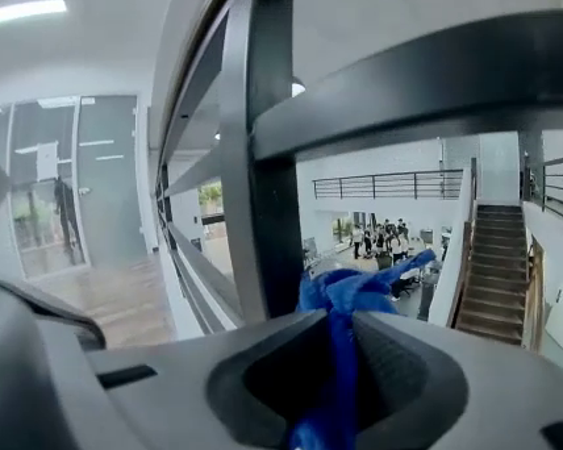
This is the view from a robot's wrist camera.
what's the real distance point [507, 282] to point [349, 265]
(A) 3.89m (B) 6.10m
(B) 6.10m
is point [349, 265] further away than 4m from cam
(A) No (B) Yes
(B) Yes
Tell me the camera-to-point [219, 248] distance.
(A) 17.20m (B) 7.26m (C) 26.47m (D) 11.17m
(B) 7.26m
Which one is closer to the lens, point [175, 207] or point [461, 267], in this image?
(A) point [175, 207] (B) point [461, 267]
(B) point [461, 267]
